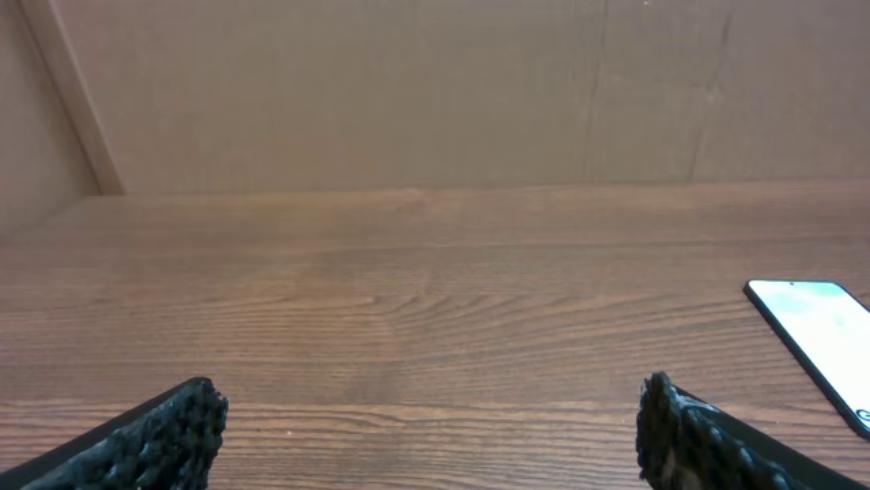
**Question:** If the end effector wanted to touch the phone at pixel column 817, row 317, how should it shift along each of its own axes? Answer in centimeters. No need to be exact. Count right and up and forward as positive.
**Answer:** 30, -13, 21

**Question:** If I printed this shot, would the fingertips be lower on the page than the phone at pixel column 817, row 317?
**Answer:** Yes.

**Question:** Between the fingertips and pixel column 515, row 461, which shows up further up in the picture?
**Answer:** The fingertips.

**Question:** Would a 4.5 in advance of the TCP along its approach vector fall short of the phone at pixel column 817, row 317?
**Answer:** Yes.

